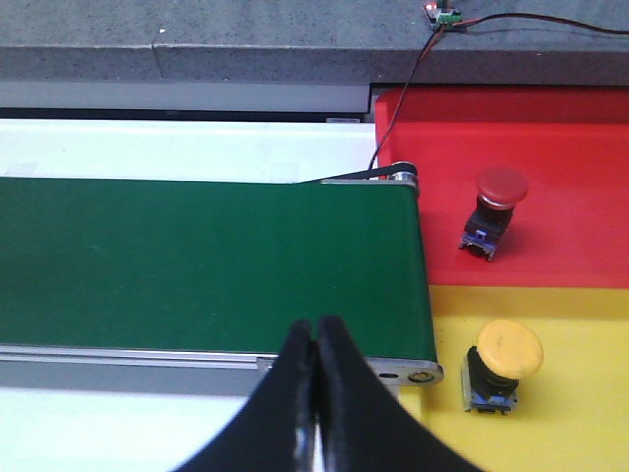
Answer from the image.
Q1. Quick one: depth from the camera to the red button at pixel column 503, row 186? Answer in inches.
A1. Depth: 14.6 inches.

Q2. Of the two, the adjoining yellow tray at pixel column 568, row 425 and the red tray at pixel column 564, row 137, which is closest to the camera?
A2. The adjoining yellow tray is nearer.

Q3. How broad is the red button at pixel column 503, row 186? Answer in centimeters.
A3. About 3.6 centimeters, judging by the image.

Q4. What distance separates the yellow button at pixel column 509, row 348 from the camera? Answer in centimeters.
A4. Depth: 29.1 centimeters.

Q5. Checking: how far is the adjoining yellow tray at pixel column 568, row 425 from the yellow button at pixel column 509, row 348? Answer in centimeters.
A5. About 9.4 centimeters apart.

